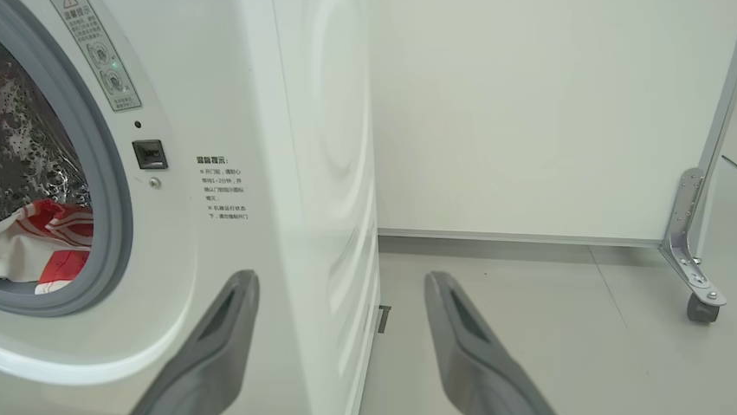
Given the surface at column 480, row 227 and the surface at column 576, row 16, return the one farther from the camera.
The surface at column 480, row 227

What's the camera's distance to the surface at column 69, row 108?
28.6 cm

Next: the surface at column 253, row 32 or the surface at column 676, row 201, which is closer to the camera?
The surface at column 253, row 32

